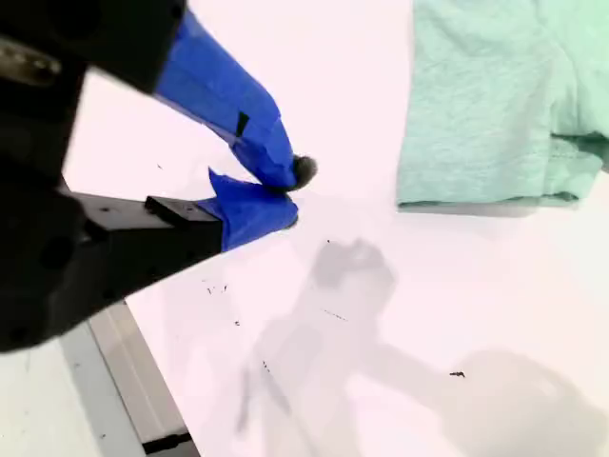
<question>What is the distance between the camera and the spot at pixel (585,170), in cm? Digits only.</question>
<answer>11.2</answer>
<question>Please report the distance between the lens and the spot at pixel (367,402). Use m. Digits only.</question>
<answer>0.145</answer>
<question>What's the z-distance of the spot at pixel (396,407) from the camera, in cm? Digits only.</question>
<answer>13.9</answer>
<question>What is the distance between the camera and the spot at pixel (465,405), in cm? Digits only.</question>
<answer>12.5</answer>
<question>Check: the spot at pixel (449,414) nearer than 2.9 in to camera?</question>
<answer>No.</answer>
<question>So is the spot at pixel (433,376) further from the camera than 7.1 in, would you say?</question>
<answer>No.</answer>
